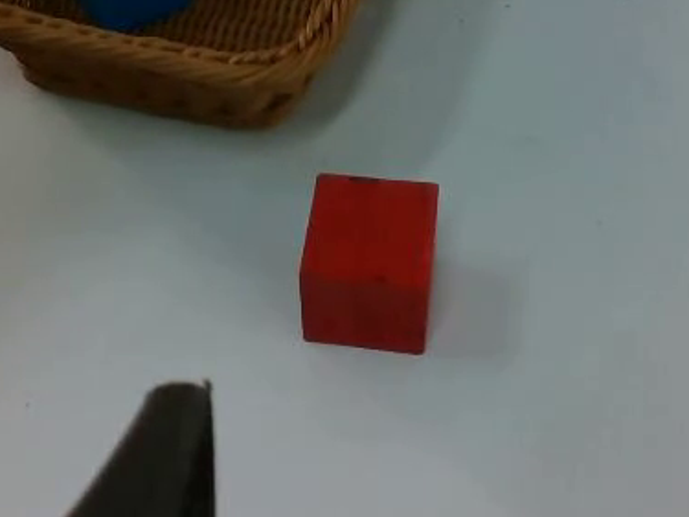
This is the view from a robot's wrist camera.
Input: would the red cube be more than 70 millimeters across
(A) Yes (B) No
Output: B
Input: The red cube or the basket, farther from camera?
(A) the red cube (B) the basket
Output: B
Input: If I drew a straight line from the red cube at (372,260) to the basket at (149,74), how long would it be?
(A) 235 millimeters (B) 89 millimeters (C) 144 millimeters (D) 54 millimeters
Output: C
